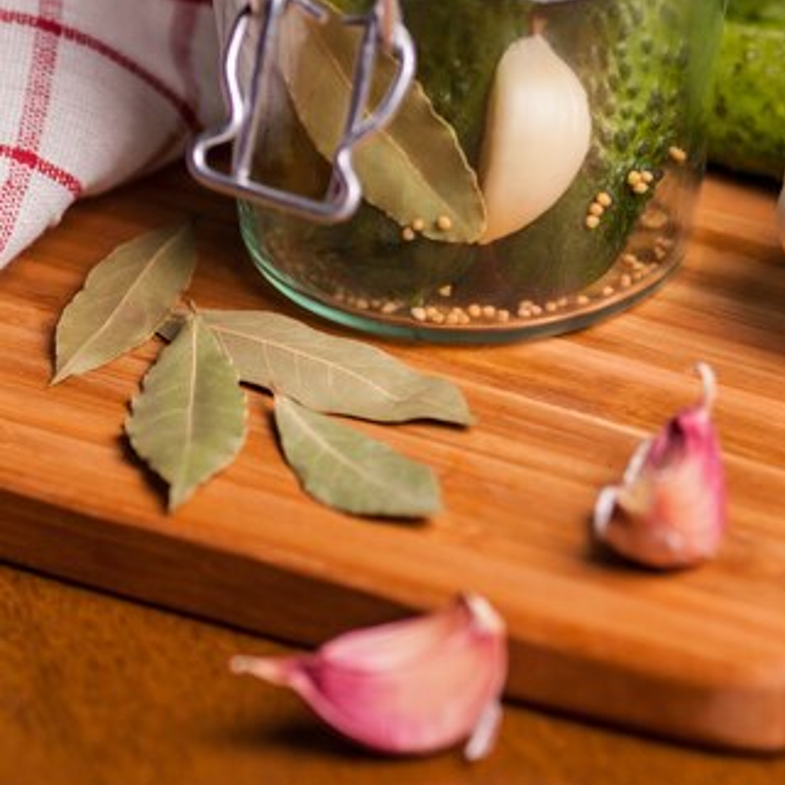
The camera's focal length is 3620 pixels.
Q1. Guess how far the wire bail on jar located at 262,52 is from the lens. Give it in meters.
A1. 0.585 metres

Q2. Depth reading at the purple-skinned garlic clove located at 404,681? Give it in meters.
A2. 0.547 metres

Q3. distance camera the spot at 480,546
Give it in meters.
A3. 0.575 metres

